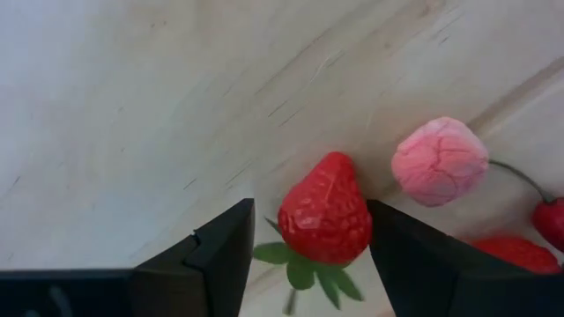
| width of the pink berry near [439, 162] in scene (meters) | 0.028 |
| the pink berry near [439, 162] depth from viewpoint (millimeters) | 88 |
